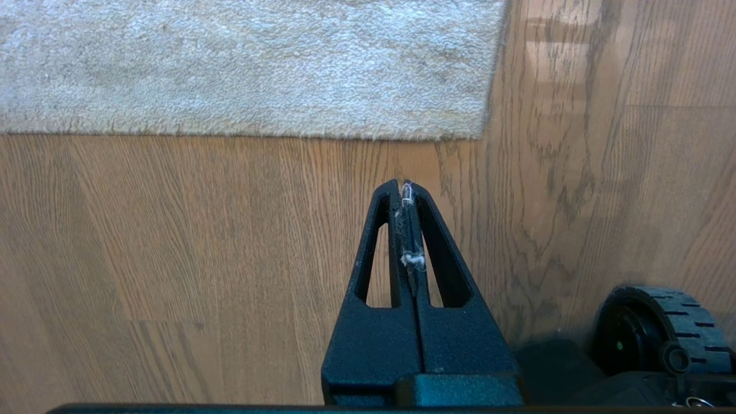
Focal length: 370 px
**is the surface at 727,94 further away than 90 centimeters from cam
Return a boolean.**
False

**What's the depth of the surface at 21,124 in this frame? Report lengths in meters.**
0.44 meters

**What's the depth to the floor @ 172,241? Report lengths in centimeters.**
50 centimeters

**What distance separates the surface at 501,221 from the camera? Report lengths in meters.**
0.47 meters

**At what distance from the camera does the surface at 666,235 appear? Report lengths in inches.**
18 inches

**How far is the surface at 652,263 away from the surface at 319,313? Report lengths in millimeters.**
454 millimeters

